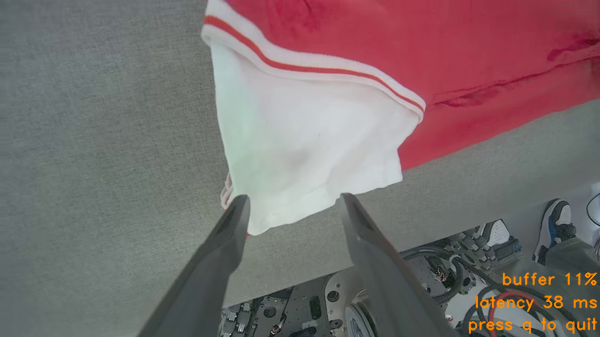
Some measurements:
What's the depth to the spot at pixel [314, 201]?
approximately 19.7cm

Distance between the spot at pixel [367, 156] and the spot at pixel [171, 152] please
approximately 15.9cm

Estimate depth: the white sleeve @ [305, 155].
approximately 18.1cm

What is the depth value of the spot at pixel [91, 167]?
approximately 17.6cm

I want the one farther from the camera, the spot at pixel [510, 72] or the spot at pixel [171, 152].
the spot at pixel [510, 72]

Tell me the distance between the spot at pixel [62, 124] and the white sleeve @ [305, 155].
approximately 18.8cm

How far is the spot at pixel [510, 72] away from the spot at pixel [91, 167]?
approximately 37.8cm

